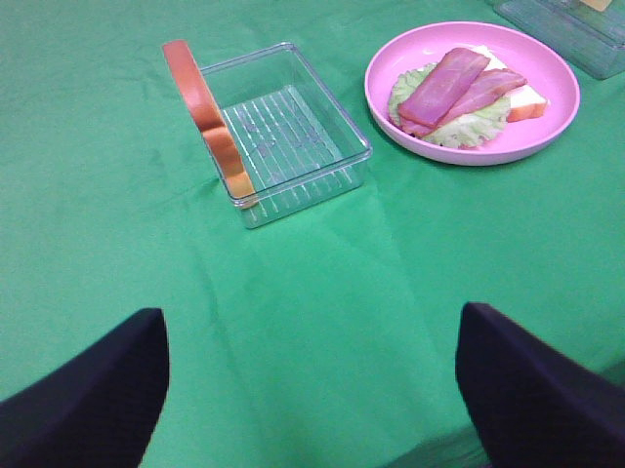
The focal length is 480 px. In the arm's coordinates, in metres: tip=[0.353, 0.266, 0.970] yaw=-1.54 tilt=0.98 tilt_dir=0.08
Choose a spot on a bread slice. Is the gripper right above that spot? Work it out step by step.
Bread slice: at (528, 104)
Spot straight below the gripper: below the picture
Error right in the picture ≈ 0.206 m
Error up in the picture ≈ 0.323 m
Picture right, in the arm's axes = (cos(yaw), sin(yaw)) = (cos(-1.54), sin(-1.54)) = (0.031, -1.000)
Picture up, in the arm's axes = (-sin(yaw), cos(yaw)) = (1.000, 0.031)
Move = error right * picture right + error up * picture up = 0.206 * (0.031, -1.000) + 0.323 * (1.000, 0.031) = (0.329, -0.196) m
Target = tip + move = (0.353, 0.266) + (0.329, -0.196) = (0.682, 0.070) m
Distance to move = sqrt(0.329^2 + (-0.196)^2) = 0.383 m
Lined up (within 0.02 m)? 0.383 >= 0.02, so no
